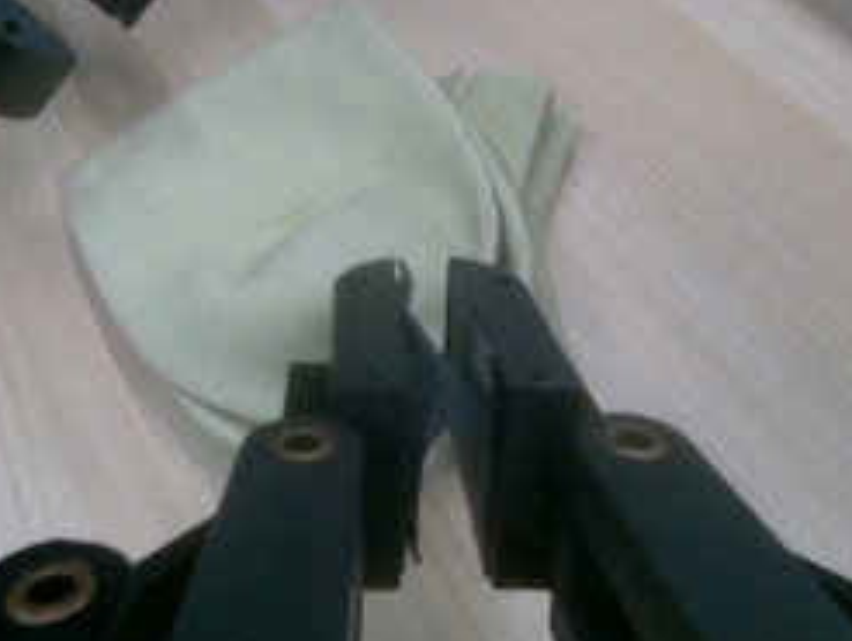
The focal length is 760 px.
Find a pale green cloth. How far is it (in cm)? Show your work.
Pixel: (313, 164)
Edges: (104, 300), (548, 112)
Apparent size = √((548 - 104)² + (300 - 112)²) = 482 px
True size ≈ 9.8 cm
Depth = focal length × true size / apparent size = 760 × 9.8 / 482 = 15.5 cm
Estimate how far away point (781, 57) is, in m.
0.171
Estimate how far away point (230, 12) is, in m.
0.201
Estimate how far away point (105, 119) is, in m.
0.187
